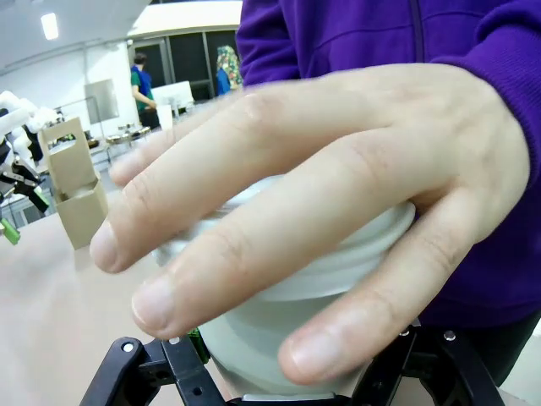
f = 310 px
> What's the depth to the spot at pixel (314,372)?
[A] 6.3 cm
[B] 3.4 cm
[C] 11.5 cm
A
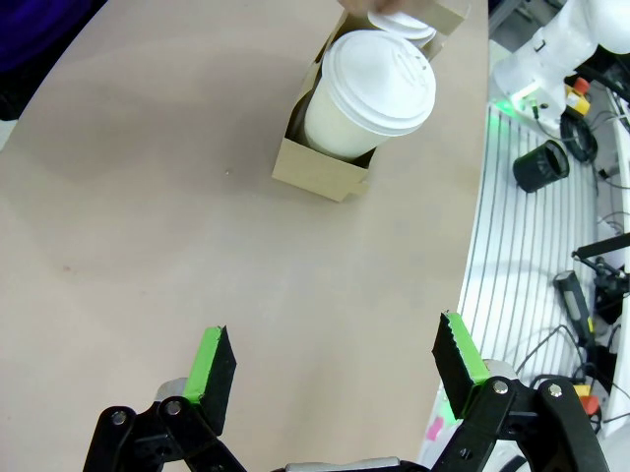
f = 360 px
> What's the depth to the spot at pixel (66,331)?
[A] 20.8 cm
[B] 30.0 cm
B
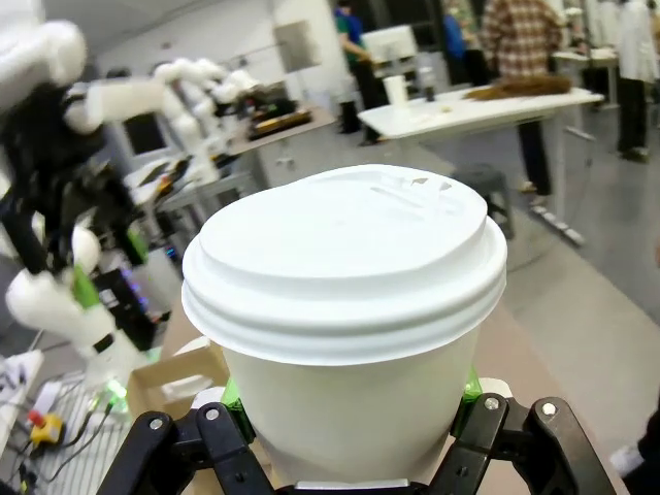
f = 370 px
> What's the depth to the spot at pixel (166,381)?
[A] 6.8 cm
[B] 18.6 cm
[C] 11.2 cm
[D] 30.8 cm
D
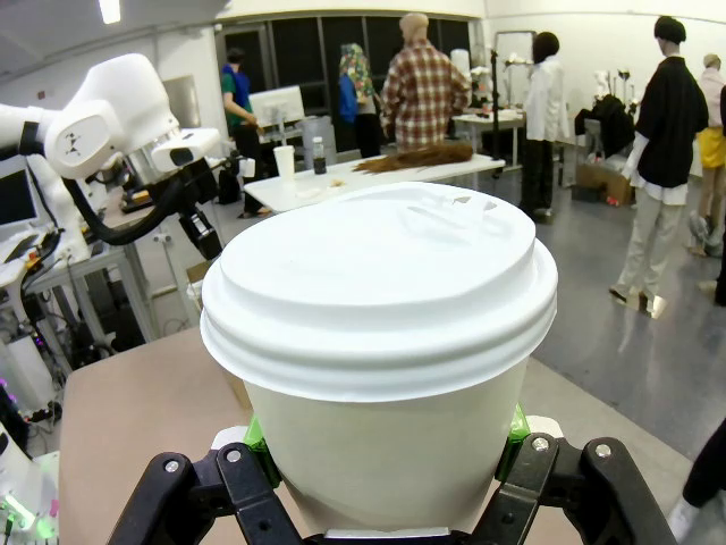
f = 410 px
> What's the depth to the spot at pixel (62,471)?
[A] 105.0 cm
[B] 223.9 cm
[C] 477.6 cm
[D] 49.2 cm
D
